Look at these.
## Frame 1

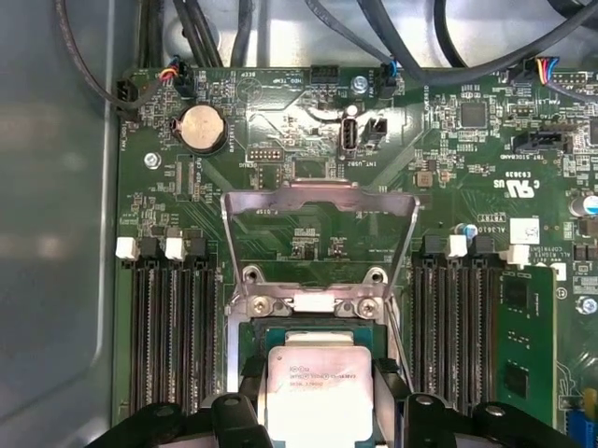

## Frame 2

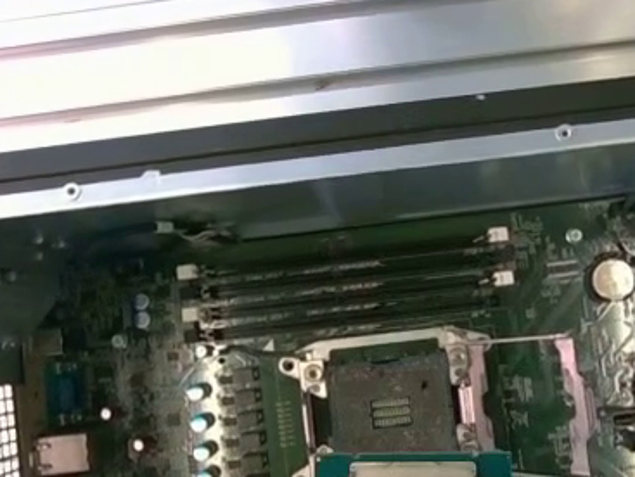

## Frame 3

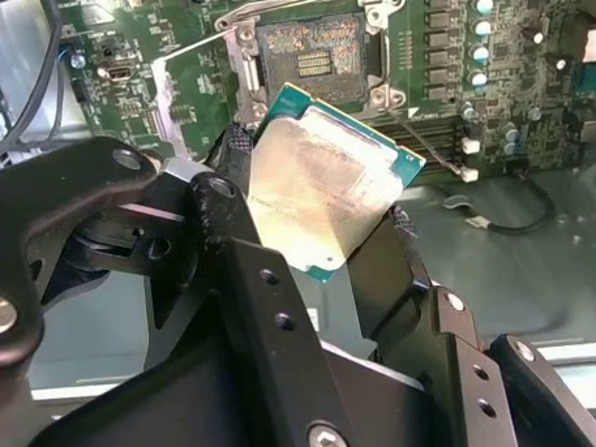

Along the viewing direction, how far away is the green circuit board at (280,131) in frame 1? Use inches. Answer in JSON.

{"result_in": 6.6}

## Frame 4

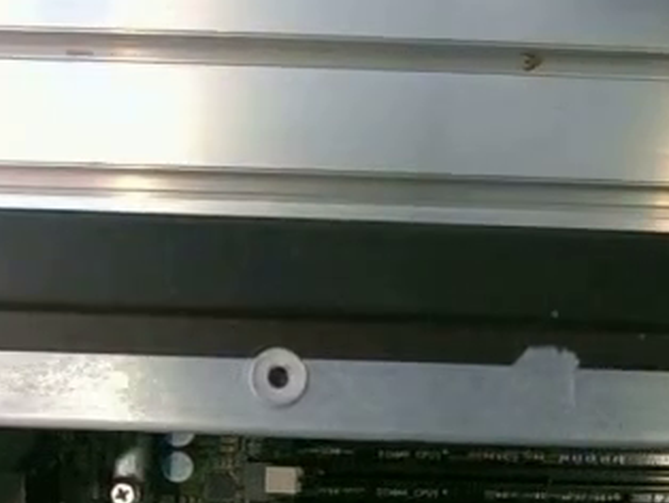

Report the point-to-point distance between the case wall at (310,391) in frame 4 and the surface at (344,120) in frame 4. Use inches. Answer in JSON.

{"result_in": 7.4}

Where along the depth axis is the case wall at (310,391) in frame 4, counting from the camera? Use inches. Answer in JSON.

{"result_in": 2.8}

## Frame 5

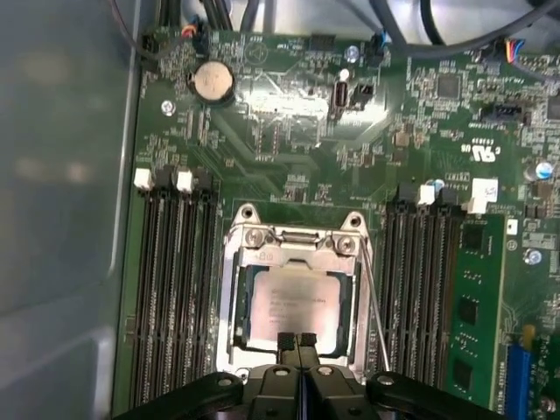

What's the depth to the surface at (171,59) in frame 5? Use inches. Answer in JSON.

{"result_in": 7.2}

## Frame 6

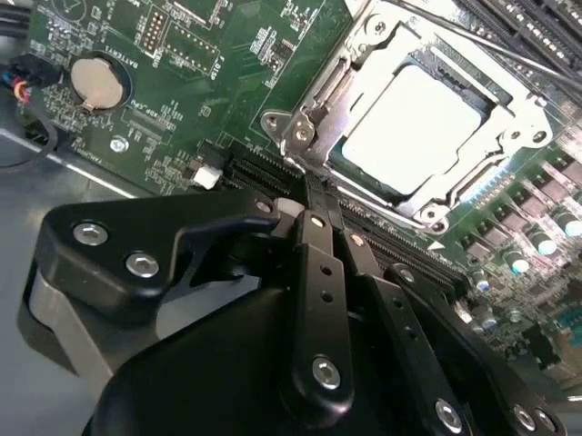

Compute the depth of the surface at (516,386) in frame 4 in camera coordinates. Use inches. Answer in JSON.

{"result_in": 2.8}

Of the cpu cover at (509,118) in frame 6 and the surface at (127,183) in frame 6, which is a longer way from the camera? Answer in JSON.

{"result": "surface at (127,183) in frame 6"}

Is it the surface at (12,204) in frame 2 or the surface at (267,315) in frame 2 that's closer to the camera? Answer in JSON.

{"result": "surface at (12,204) in frame 2"}

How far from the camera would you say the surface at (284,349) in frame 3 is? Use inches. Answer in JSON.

{"result_in": 2.9}

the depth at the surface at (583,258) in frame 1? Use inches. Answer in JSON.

{"result_in": 6.4}

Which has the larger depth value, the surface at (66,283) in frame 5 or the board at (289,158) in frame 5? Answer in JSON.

{"result": "board at (289,158) in frame 5"}

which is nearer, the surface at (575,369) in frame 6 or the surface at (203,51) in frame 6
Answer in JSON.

{"result": "surface at (203,51) in frame 6"}

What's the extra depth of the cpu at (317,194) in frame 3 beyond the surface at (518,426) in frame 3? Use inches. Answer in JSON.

{"result_in": 1.6}

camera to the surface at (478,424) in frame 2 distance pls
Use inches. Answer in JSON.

{"result_in": 12.3}

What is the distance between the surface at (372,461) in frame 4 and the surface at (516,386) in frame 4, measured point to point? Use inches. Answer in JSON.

{"result_in": 5.9}

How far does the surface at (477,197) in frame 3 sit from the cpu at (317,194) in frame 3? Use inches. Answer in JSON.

{"result_in": 8.5}

